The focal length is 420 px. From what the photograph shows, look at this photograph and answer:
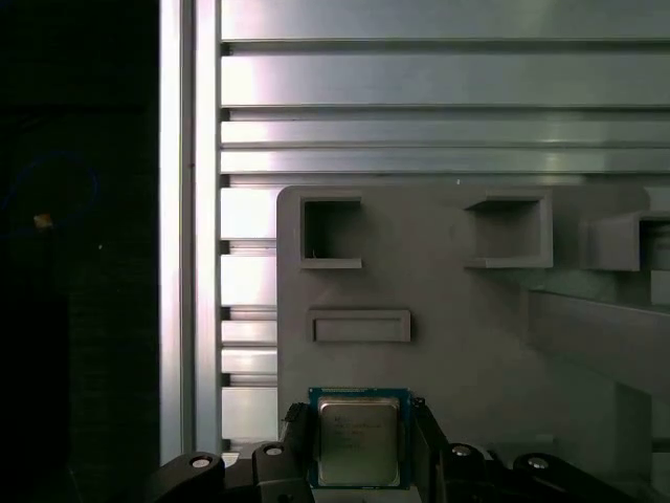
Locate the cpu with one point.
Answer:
(358, 438)

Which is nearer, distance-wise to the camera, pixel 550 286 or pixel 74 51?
pixel 550 286

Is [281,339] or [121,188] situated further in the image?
[121,188]

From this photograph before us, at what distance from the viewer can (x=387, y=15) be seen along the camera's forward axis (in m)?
0.247

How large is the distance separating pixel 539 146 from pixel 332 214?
131 mm

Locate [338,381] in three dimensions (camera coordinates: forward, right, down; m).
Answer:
(0.240, 0.002, 0.073)

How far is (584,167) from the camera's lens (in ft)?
0.807

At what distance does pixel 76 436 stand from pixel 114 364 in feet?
0.719

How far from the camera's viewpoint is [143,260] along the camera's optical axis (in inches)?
43.31

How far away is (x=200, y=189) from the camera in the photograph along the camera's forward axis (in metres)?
0.248

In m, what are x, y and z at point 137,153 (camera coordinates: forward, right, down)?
(1.104, -0.531, -0.276)

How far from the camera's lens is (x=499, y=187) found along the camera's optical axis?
9.66 inches

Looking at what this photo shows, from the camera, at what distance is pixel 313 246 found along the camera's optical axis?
0.232 m

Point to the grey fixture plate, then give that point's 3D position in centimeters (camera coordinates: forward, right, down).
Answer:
(471, 347), at (23.9, 7.9, 5.3)

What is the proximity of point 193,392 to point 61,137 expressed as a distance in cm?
115.2

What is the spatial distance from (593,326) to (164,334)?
224 mm

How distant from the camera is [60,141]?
1.108 meters

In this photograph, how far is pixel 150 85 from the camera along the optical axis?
109.9 cm

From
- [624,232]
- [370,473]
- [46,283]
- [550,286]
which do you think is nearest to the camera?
[370,473]
